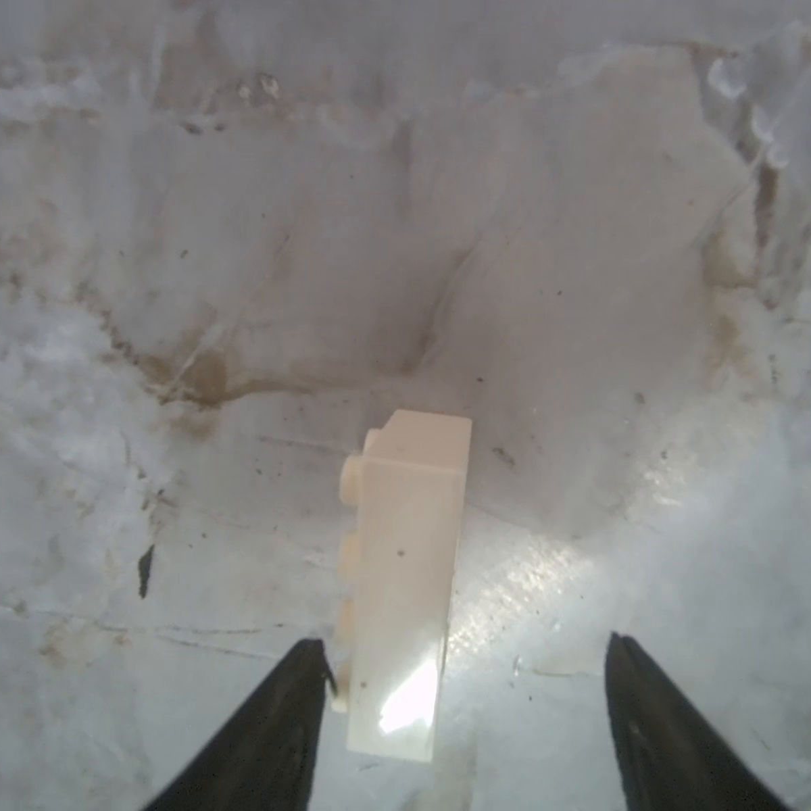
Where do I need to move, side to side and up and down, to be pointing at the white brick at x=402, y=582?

Shift it 1.4 cm left and 1.9 cm up.

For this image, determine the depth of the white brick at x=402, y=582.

Close to 8.9 cm.

